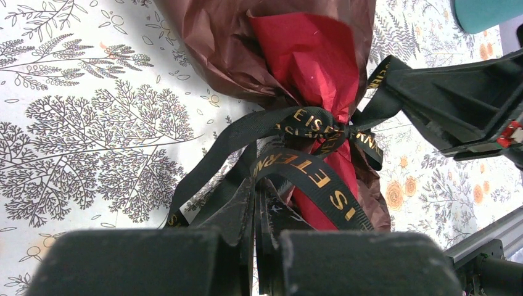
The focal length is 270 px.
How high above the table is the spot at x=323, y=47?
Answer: 9 centimetres
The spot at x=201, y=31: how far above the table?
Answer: 5 centimetres
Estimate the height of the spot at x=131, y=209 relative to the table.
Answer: 0 centimetres
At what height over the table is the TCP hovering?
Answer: 9 centimetres
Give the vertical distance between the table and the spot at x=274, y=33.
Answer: 7 centimetres
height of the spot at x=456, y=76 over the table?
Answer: 13 centimetres
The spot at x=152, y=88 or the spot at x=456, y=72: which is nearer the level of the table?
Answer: the spot at x=152, y=88
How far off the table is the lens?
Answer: 22 centimetres
